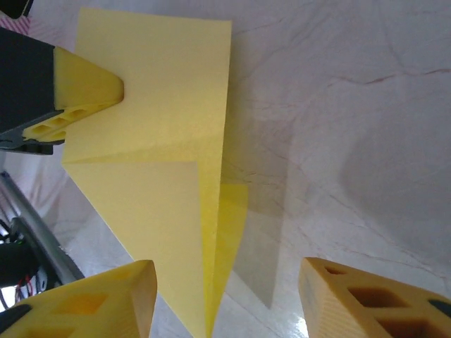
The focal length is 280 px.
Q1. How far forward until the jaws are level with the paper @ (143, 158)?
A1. 77 mm.

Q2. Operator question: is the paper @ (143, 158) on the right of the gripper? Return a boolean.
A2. False

